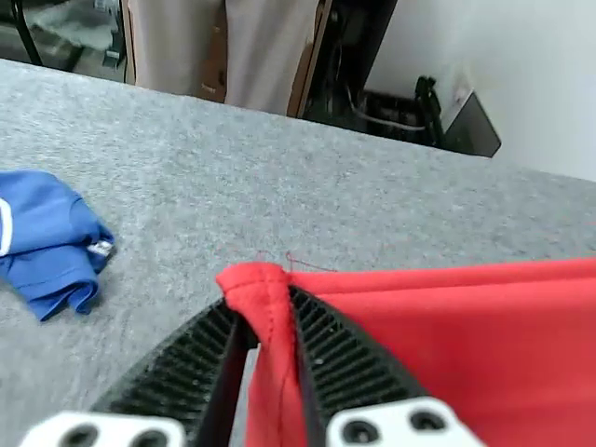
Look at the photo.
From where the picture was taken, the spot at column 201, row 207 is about 17.3in away.
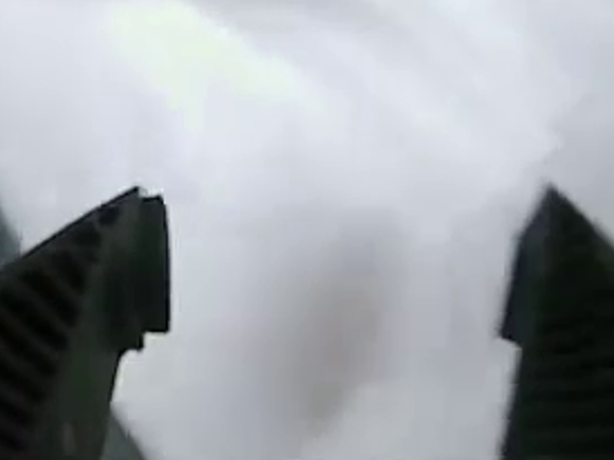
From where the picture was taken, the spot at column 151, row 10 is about 6.5in away.
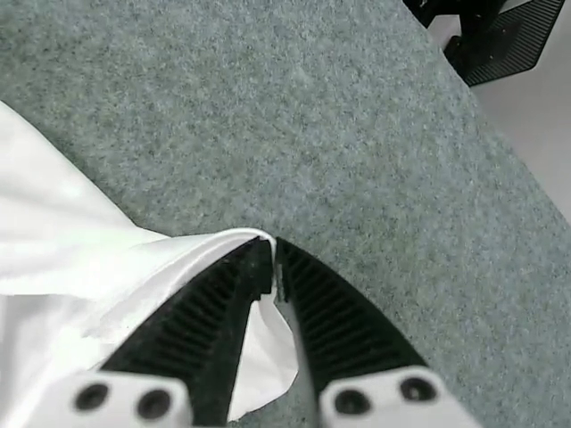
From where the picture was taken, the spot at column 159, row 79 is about 9.3in away.
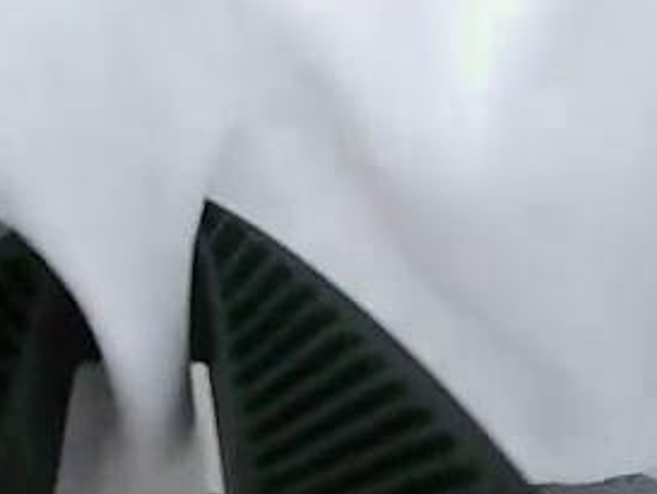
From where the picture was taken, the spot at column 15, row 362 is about 4.1in away.
